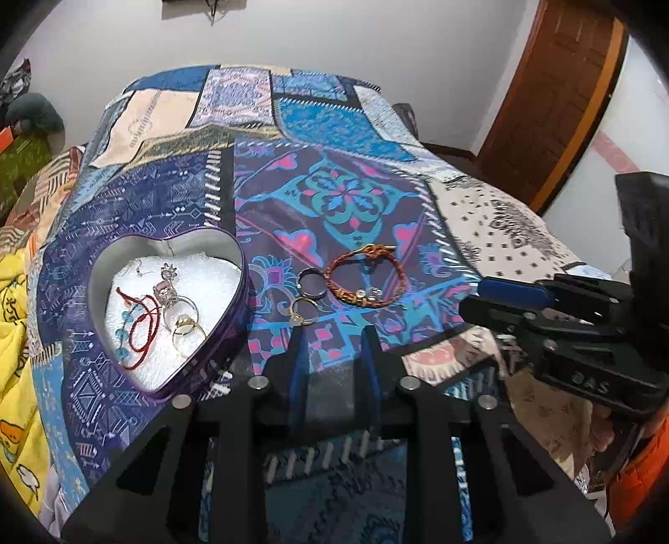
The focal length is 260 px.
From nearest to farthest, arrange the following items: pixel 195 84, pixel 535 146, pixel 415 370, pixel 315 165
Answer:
pixel 415 370 → pixel 315 165 → pixel 195 84 → pixel 535 146

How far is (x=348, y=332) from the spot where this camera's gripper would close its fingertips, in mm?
31

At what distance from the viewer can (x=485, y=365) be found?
15.9 cm

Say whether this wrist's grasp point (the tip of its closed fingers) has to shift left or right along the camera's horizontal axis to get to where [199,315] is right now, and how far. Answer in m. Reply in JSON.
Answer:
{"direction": "left", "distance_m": 0.069}

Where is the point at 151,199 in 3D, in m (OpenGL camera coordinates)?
(-0.157, 0.060, -0.172)

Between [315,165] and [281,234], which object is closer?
[281,234]

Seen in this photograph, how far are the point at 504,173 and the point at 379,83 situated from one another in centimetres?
115.2

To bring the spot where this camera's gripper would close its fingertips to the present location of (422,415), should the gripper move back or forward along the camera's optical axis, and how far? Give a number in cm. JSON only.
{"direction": "back", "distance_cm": 6.8}

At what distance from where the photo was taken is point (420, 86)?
1293 mm

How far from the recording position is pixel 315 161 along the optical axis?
0.776ft

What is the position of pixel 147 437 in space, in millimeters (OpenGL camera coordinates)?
(-53, -48, -46)

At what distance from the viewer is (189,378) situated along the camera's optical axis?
105 mm

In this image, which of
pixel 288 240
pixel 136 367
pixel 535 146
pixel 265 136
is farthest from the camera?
pixel 535 146

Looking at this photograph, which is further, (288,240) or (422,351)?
(288,240)

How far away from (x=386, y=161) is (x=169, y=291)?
0.366m

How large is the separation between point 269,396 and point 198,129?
1.385 feet

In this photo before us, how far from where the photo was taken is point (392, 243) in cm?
21.0

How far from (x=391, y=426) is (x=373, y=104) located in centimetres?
72.6

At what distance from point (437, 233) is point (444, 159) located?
189.2 centimetres

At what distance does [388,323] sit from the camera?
0.170 meters

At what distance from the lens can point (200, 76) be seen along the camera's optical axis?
443 mm

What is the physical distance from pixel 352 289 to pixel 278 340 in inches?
2.62

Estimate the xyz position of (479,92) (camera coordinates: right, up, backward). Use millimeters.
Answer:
(1094, 1349, -1371)

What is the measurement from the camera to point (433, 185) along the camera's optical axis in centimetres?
26.3

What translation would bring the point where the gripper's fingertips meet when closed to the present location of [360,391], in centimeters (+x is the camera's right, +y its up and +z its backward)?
(1.4, -3.5, -0.4)

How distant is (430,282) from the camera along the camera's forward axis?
0.657 ft

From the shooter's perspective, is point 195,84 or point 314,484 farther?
point 195,84
